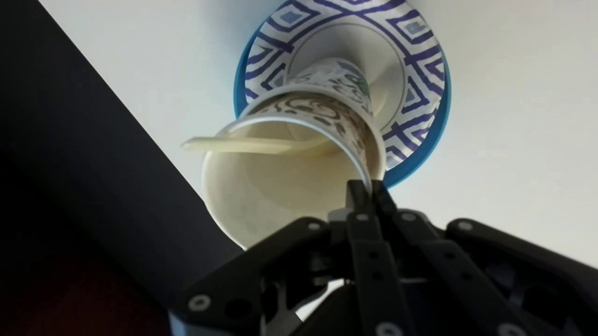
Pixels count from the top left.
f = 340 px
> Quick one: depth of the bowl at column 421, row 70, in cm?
25.2 cm
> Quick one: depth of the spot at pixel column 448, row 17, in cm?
29.3 cm
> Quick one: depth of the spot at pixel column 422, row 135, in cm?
26.7 cm
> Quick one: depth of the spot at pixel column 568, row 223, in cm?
37.1 cm
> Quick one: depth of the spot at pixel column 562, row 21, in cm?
28.5 cm
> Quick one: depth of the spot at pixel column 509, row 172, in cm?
35.2 cm
